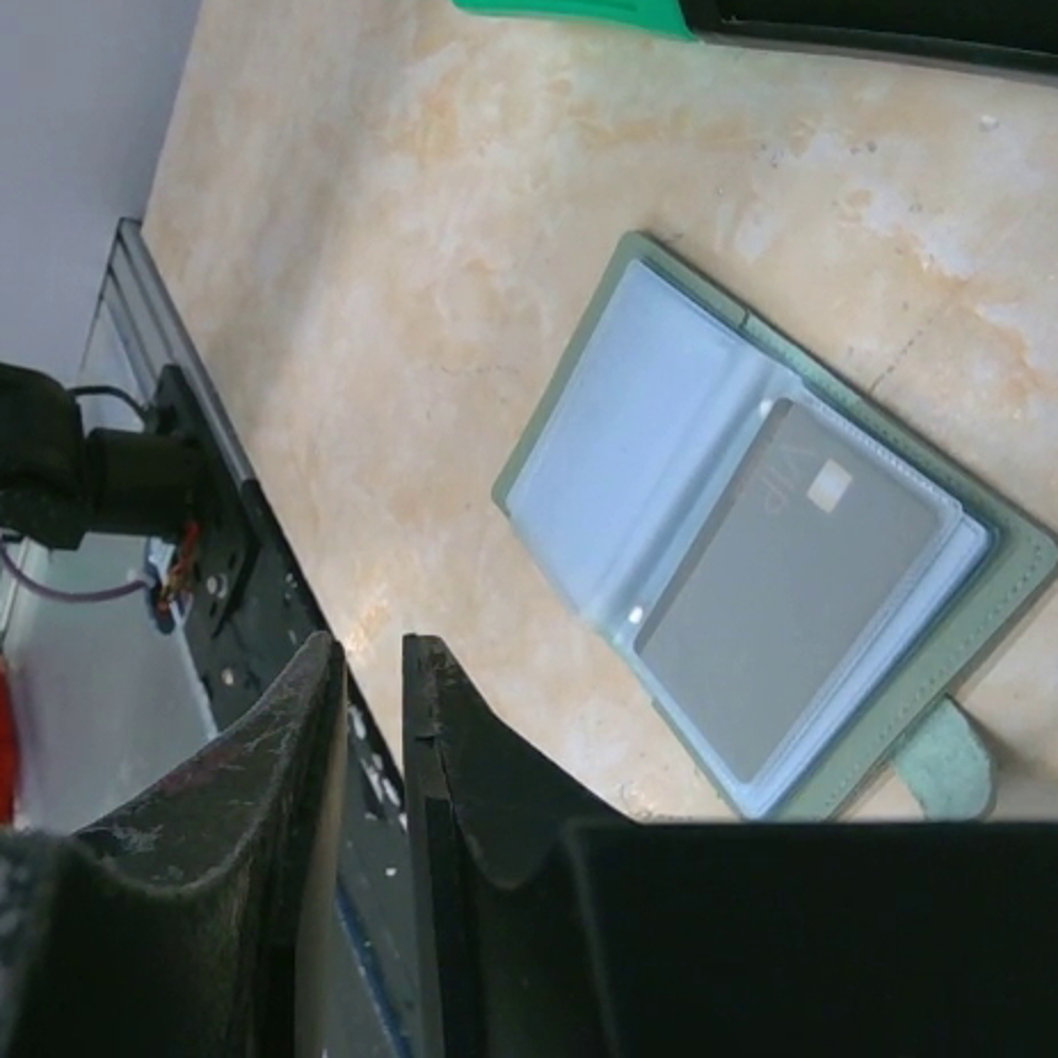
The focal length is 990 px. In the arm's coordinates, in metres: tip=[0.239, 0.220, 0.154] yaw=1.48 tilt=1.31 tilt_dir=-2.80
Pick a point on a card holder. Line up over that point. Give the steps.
Card holder: pixel (624, 442)
Going straight down, the gripper lands at: (884, 674)
Gap right in the image ≈ -0.073 m
Gap up in the image ≈ 0.071 m
Image right, in the arm's axes = (cos(yaw), sin(yaw)) = (cos(1.48), sin(1.48)) = (0.091, 0.996)
Image up, in the arm's axes = (-sin(yaw), cos(yaw)) = (-0.996, 0.091)
Move = gap right * image right + gap up * image up = -0.073 * (0.091, 0.996) + 0.071 * (-0.996, 0.091) = (-0.077, -0.066) m
New position = tip + move = (0.239, 0.220) + (-0.077, -0.066) = (0.162, 0.154) m
Distance to move = sqrt((-0.077)^2 + (-0.066)^2) = 0.101 m
Already lined up (within 0.02 m)? 0.101 >= 0.02, so no
